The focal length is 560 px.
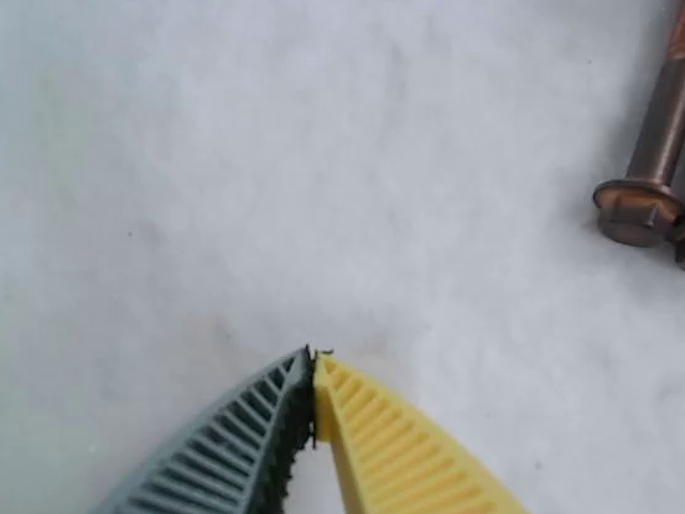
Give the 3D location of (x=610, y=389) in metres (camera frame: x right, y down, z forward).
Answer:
(0.065, 0.032, 0.134)

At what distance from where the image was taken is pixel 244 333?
14.3 cm

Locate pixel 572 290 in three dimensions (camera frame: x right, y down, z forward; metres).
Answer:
(0.057, 0.008, 0.138)

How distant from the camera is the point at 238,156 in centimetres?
14.9

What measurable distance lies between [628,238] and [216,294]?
10.3 centimetres

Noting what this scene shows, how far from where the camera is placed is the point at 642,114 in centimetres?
14.4

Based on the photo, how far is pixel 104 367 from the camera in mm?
144

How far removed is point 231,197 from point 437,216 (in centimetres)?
5.4

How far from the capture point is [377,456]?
0.302 ft

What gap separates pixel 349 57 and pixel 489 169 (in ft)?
0.158

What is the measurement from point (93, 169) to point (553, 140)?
0.121 metres

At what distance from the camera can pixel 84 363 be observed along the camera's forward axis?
0.473ft

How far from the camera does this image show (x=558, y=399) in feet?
0.442

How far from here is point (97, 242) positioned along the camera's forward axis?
149 millimetres

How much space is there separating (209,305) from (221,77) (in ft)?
0.203

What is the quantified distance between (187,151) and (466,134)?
0.242ft

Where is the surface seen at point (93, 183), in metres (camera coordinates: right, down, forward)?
(-0.067, -0.020, 0.151)

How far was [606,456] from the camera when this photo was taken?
13.2 cm
